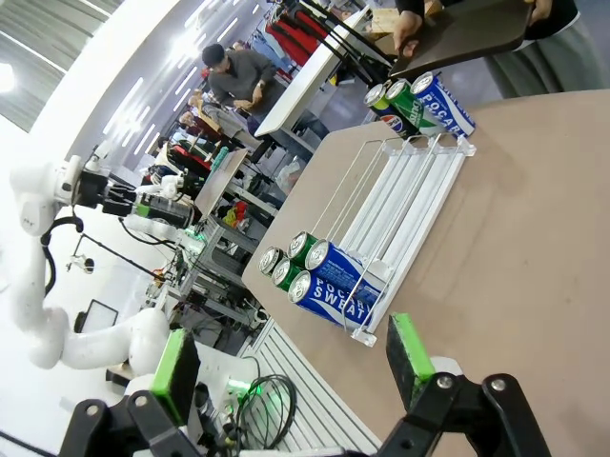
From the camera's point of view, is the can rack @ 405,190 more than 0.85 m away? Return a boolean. false
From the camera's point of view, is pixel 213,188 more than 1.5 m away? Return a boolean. true
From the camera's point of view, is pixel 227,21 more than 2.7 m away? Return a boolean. true
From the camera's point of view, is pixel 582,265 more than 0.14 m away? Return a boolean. true
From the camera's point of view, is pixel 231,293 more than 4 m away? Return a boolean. false
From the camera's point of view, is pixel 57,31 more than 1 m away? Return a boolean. true
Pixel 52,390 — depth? approx. 2.48 m
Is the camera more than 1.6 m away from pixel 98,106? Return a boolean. true
